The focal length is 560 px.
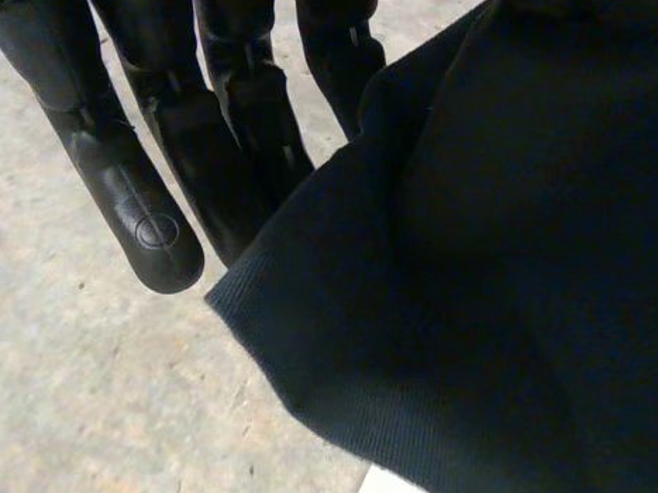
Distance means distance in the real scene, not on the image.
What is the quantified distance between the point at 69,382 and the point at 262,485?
0.647 ft

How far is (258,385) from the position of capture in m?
0.512

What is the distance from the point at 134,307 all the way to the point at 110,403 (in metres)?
0.088

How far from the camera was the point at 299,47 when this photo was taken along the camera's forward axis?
58.3 cm

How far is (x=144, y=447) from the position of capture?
47.9 centimetres

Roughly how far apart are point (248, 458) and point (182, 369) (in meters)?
0.102

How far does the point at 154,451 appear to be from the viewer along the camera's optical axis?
1.577 feet

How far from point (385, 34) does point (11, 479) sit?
0.562 meters

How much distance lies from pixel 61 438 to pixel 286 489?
0.676 ft

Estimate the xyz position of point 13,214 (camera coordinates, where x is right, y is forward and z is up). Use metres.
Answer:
(-0.286, 0.491, 0.029)

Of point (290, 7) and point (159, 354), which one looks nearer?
point (159, 354)

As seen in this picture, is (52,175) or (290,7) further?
(290,7)

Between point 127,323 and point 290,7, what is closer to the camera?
point 127,323

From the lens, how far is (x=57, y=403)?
47.0 centimetres

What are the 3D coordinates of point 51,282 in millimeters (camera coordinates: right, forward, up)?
(-250, 488, -32)

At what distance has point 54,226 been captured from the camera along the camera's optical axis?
497 millimetres

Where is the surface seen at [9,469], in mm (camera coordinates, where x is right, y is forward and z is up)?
(-274, 452, -191)

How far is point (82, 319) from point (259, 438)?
19.5cm

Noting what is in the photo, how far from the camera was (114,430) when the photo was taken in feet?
1.564

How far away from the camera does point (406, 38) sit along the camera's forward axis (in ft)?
2.009

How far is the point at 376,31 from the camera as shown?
1.987 feet
